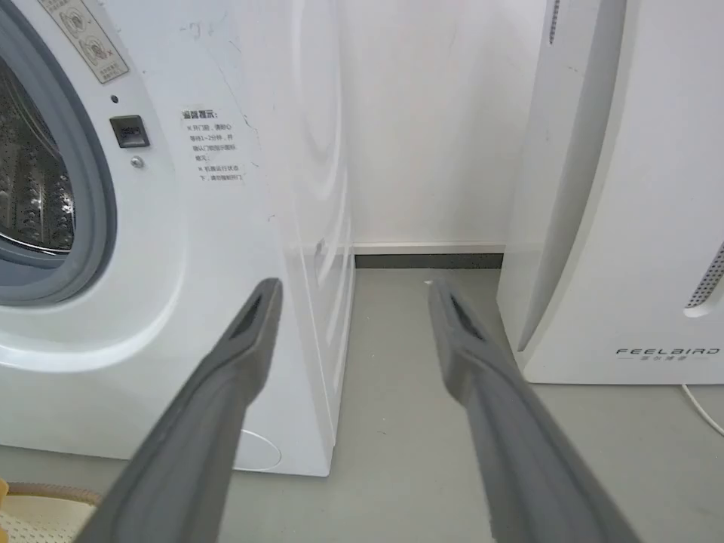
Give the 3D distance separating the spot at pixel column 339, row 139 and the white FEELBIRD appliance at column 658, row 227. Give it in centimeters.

roughly 46.3 centimetres

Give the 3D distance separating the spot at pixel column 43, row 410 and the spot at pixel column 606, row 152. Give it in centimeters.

roughly 75.1 centimetres

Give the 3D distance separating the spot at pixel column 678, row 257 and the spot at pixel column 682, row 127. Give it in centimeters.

roughly 16.7 centimetres

